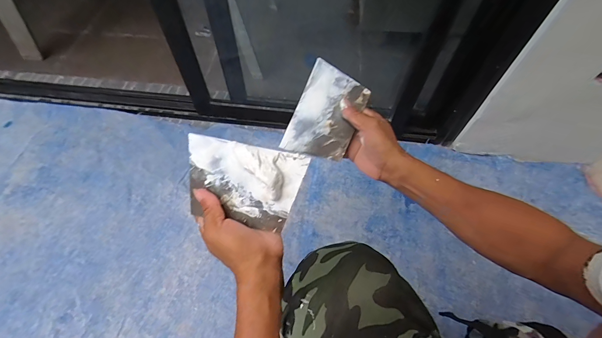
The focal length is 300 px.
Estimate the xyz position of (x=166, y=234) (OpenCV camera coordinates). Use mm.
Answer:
(-353, 172, 775)

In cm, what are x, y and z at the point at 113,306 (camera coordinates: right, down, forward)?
(-43.3, 31.9, 68.5)

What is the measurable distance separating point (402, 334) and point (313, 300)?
8.5 centimetres

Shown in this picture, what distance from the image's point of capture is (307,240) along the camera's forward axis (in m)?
0.76

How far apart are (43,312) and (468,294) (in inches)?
39.11

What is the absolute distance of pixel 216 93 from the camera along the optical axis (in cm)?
107.1

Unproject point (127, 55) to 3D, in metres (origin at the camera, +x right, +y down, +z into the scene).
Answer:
(-0.812, -0.531, 1.387)

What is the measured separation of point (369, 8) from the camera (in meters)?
1.31

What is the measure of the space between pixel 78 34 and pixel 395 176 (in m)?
1.70

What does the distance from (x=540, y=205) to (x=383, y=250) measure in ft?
1.66

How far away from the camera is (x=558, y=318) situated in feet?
2.22

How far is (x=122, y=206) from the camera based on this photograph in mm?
822

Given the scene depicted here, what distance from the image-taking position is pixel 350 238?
2.544ft

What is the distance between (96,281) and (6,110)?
757mm

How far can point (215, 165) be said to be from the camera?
376 millimetres

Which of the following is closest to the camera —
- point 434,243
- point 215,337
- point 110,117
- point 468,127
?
point 215,337

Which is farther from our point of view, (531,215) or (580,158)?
(580,158)

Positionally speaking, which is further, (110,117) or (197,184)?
(110,117)

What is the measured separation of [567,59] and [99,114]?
4.280 feet

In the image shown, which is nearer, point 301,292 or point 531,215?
point 301,292

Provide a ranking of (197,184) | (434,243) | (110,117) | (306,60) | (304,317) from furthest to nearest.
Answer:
(306,60) → (110,117) → (434,243) → (197,184) → (304,317)

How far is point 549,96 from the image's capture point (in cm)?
74.4

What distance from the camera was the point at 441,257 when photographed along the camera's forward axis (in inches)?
29.50
